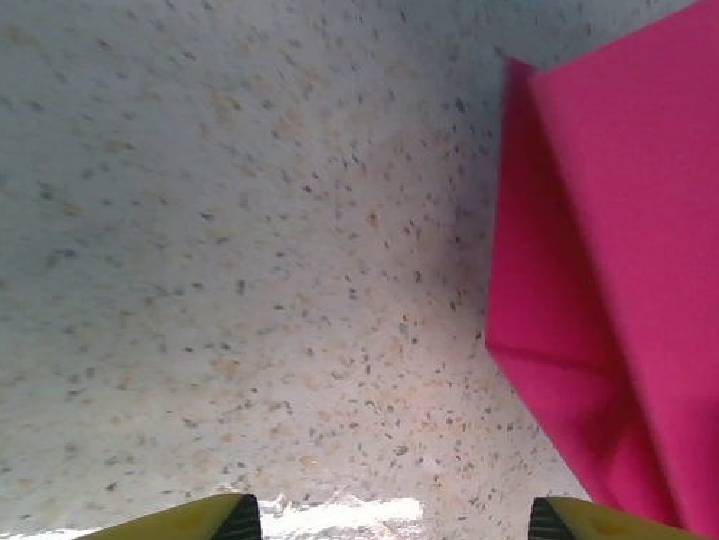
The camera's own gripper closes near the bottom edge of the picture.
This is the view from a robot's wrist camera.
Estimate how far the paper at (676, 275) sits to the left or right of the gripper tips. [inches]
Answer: 2.7 in right, approximately.
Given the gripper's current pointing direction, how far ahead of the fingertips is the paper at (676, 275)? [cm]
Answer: 6.0 cm in the pointing direction.
